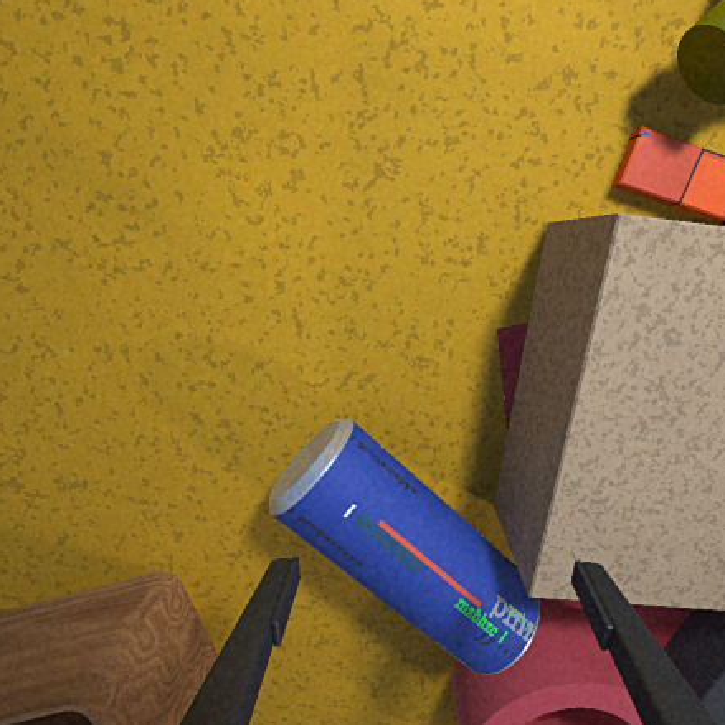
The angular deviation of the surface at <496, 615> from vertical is 61 deg.
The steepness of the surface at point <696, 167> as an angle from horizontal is 0 deg.
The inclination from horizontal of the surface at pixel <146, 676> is 90 deg.
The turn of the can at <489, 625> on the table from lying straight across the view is 44 deg.
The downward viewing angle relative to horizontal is 75 deg.
